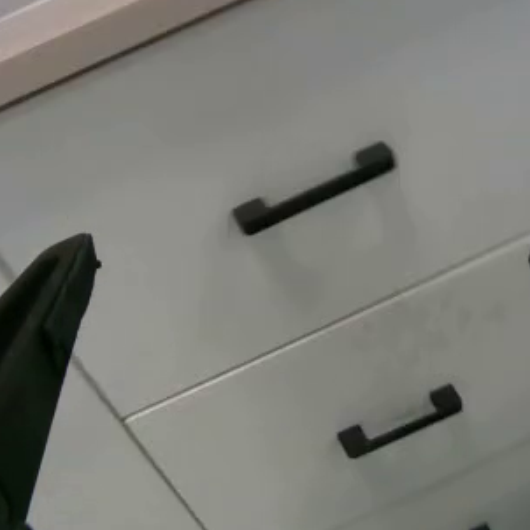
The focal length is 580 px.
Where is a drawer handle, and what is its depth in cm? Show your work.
Position in the image: (316, 193)
Edges: (236, 224), (391, 153)
Size in the image = √((391 − 236)² + (224 − 153)²) = 170 px
Physical size ≈ 9.3 cm
Depth = focal length × physical size ÷ size in the image = 580 × 9.3 ÷ 170 = 31.7 cm
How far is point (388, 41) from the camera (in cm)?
29.4
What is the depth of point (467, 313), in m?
0.399
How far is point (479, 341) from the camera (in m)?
0.415
